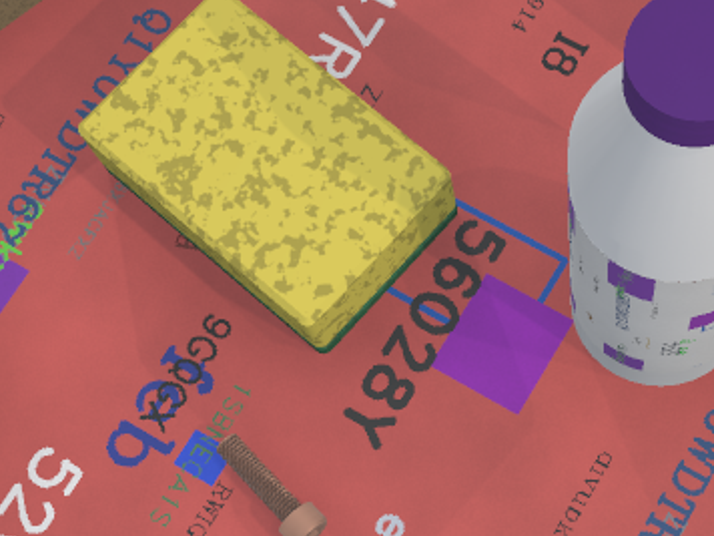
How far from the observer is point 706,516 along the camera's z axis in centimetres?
43.6

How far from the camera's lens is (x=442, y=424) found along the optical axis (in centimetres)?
45.6

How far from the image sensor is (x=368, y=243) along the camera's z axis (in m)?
0.44

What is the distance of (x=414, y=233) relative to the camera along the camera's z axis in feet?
1.50

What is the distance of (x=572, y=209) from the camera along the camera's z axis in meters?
0.37

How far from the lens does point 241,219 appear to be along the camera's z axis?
45.1 centimetres

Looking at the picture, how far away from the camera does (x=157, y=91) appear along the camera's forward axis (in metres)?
0.47

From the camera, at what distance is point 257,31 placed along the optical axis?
1.544 feet
